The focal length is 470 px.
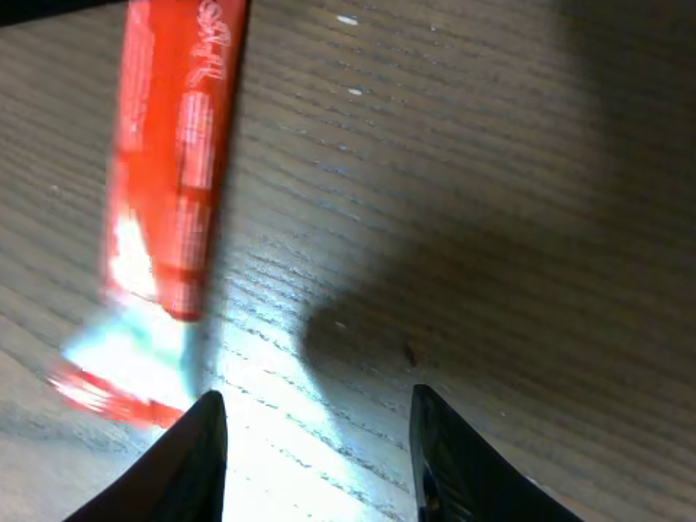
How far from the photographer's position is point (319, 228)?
120mm

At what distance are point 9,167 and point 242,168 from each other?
7.3cm

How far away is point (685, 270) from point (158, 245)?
12.7 centimetres

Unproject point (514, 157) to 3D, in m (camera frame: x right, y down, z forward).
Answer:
(0.039, -0.024, 0.113)

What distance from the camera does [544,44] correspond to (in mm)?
111

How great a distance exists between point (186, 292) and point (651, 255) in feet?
0.372

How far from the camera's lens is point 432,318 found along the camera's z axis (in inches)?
4.64

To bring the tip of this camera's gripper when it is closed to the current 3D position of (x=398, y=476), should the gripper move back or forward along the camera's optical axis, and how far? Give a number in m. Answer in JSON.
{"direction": "forward", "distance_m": 0.026}

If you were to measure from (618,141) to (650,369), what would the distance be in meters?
0.052

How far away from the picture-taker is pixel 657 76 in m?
0.109

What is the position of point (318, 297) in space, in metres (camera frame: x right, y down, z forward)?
(-0.008, 0.009, 0.121)

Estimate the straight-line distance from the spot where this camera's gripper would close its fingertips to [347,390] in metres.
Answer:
0.028

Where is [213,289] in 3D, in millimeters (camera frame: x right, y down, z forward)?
(-36, 8, 124)

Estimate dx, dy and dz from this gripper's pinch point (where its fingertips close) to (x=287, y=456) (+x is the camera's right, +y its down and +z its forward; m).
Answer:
(-0.008, 0.017, 0.030)

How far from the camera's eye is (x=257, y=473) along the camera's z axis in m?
0.126

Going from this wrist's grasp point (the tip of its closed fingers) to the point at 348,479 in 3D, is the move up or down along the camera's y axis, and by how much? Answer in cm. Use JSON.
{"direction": "down", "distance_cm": 2.2}

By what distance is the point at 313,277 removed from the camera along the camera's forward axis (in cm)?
12.1

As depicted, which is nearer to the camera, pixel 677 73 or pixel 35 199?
pixel 677 73

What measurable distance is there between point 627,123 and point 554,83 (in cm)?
1.8

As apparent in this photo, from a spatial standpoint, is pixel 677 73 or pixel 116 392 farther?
pixel 116 392

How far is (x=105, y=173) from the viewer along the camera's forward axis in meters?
0.127

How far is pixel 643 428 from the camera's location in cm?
11.3

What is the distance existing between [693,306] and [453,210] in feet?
0.185

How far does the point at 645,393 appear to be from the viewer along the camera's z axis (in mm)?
112
